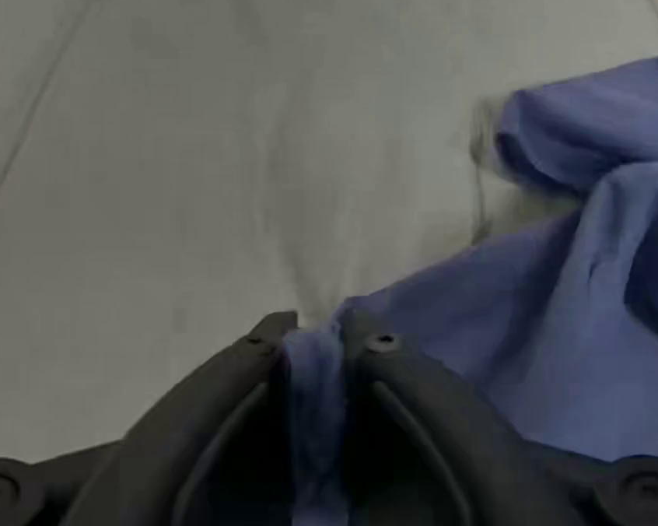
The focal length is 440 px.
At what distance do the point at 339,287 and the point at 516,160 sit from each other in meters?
0.118

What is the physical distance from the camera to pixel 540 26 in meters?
0.268

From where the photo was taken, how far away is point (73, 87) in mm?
231

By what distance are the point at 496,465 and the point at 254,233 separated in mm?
159

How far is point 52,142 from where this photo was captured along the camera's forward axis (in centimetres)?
21.6

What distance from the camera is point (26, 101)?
0.227 metres

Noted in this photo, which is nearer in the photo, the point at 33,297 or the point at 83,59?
the point at 33,297

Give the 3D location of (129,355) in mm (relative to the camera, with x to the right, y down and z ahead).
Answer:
(-85, 44, 182)

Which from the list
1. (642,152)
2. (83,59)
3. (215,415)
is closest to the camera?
(215,415)

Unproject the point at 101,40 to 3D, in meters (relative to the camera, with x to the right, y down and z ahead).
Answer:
(-0.157, -0.142, 0.246)

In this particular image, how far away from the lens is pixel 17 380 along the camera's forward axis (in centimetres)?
17.3

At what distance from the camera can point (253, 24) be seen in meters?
0.254

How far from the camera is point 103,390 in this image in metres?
0.176

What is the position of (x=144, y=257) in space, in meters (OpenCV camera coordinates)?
(-0.086, 0.001, 0.197)

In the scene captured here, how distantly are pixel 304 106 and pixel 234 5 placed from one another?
10.6 cm

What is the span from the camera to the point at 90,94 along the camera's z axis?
0.755 ft

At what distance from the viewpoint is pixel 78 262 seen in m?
0.194

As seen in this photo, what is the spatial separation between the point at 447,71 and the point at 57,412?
278 millimetres

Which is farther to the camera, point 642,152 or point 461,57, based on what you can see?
point 461,57

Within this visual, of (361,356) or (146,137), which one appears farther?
(146,137)

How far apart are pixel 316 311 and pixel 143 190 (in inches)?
4.13

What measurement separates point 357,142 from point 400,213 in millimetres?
46

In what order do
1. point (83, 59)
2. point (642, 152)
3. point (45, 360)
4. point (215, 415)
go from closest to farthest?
point (215, 415) < point (45, 360) < point (642, 152) < point (83, 59)
